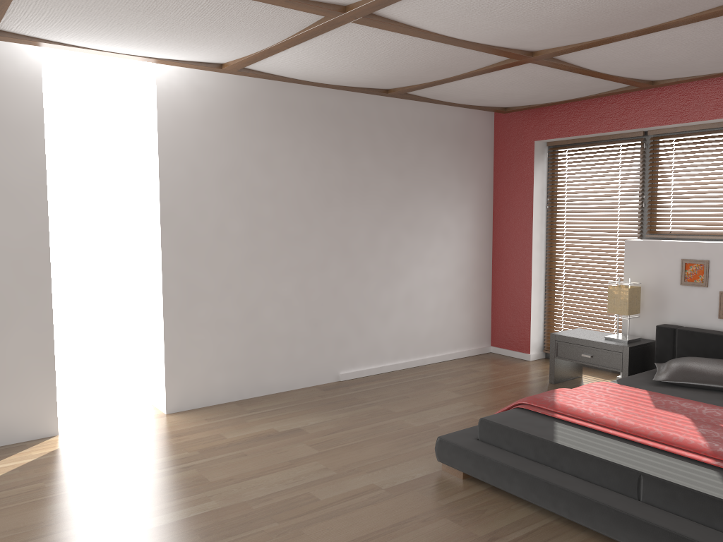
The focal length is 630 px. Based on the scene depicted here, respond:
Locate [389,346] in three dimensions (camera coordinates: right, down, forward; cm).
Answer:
(25, 68, 565)

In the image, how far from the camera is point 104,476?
133 inches

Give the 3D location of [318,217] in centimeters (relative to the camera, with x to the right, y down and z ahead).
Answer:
(-35, -44, 510)

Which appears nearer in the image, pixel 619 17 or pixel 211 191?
pixel 619 17

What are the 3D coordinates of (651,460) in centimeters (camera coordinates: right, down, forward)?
(129, 84, 279)

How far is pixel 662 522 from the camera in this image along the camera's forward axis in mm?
2471

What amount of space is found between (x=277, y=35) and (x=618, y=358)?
337 cm

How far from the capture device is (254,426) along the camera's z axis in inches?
165

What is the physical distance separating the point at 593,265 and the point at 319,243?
2.51 meters

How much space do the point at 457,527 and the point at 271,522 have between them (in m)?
0.85

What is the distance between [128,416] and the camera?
4412mm

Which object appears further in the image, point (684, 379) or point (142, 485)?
point (684, 379)

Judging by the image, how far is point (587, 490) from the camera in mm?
2759

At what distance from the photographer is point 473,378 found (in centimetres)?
540

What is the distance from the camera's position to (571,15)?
2.89 metres

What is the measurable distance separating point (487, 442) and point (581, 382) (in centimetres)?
224

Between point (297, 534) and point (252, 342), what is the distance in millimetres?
2220

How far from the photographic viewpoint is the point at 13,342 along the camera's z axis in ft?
12.6

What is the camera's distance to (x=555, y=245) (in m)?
5.97

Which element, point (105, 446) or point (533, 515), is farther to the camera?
point (105, 446)

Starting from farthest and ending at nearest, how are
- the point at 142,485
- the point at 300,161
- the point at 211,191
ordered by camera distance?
the point at 300,161 → the point at 211,191 → the point at 142,485

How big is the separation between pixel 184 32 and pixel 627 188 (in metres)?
3.96

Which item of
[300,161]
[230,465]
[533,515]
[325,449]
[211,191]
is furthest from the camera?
[300,161]
